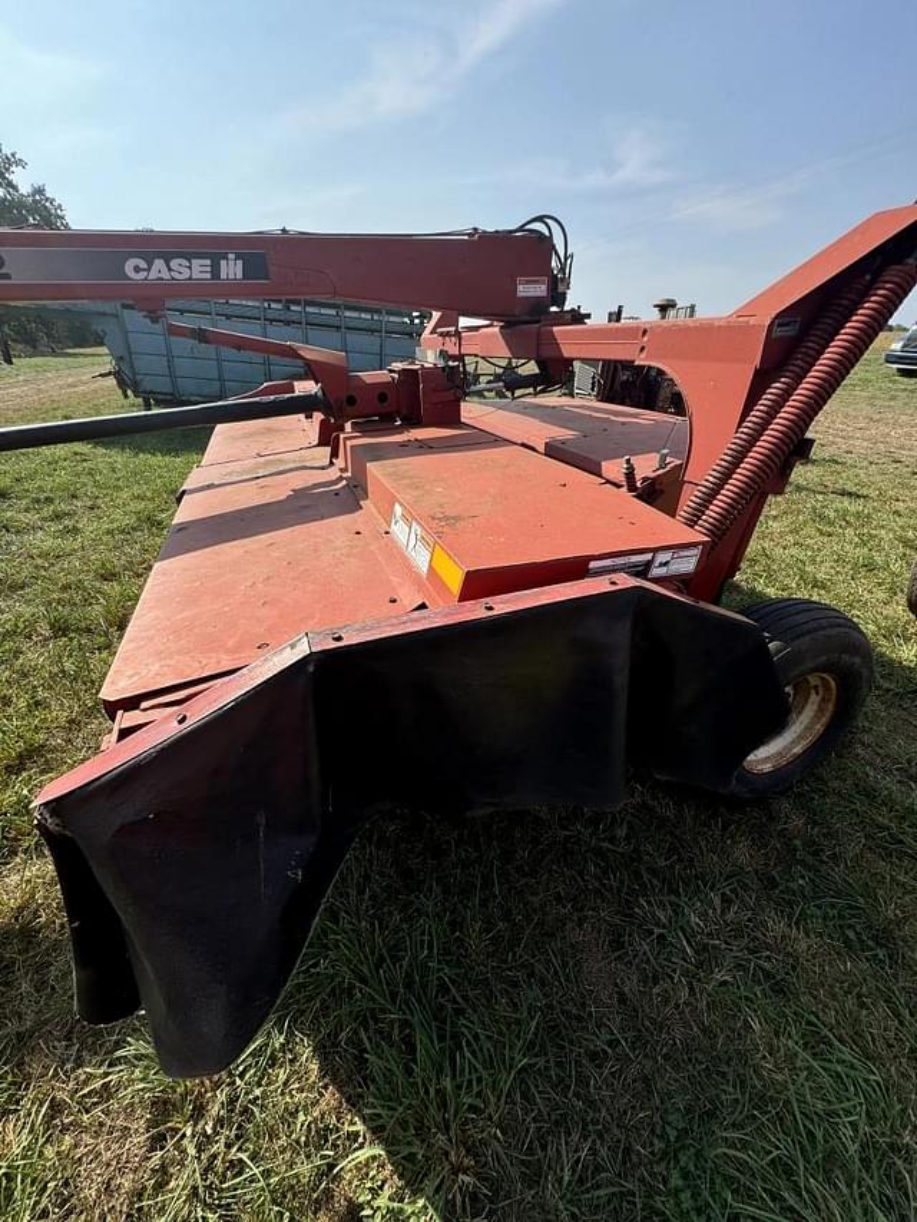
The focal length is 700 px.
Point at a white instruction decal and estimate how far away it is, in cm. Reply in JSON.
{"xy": [411, 539], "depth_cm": 190.2}
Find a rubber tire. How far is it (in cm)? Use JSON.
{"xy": [803, 656], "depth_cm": 198.6}
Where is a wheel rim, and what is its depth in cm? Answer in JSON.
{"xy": [798, 722], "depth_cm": 227.6}
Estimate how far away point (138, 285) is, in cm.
278.4
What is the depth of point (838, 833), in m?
2.138
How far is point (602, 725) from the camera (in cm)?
147.2
